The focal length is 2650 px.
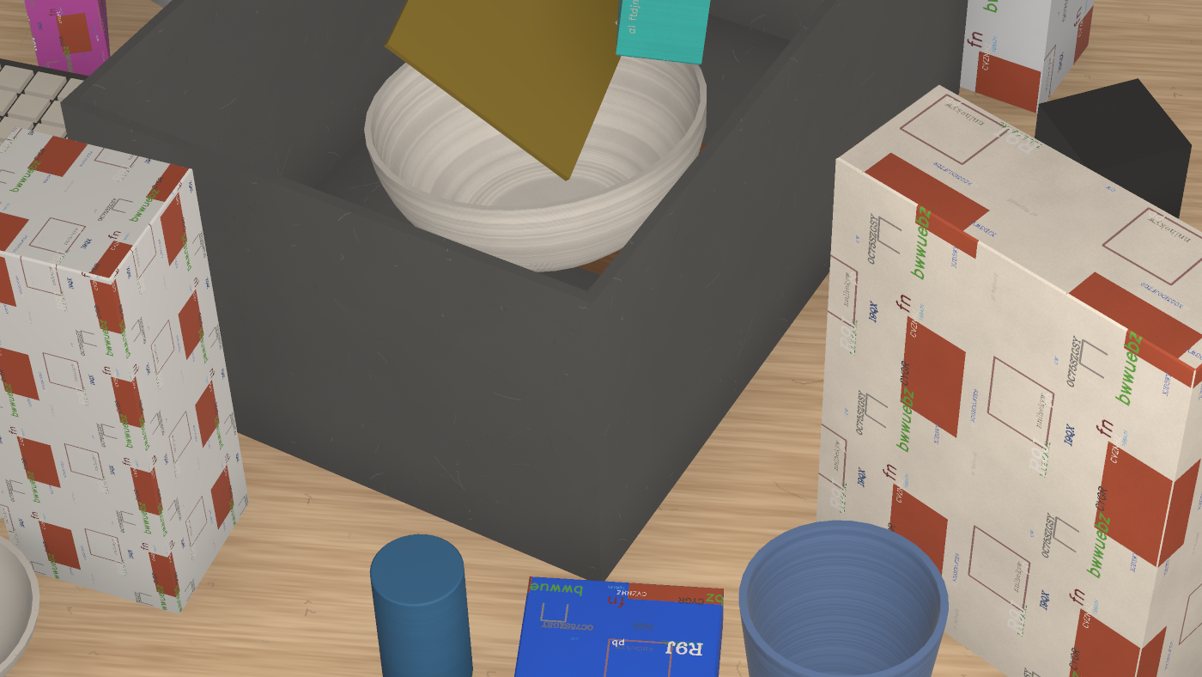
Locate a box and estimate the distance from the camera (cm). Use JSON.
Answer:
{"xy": [111, 373], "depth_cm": 104.1}

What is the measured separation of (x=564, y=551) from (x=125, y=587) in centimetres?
19.0

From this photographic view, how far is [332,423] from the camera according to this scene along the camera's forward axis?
1174mm

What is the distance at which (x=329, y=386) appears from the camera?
1.157 meters

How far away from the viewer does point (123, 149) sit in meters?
1.122

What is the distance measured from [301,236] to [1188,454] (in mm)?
374

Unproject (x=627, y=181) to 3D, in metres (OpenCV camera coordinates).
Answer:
(0.011, -0.068, 1.141)

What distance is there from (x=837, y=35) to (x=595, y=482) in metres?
0.235

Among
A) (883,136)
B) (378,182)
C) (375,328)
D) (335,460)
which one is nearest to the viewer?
(883,136)

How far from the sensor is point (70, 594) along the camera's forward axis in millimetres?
1151

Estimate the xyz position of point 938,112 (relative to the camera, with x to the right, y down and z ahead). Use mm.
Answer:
(131, -88, 1024)

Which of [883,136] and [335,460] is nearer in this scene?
[883,136]

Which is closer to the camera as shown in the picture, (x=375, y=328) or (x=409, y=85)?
(x=375, y=328)

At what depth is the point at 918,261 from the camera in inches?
39.51

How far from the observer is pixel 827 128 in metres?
1.210

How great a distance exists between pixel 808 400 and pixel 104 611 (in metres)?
0.333

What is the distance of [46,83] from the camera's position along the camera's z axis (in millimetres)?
1376

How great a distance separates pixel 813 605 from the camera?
3.434 feet
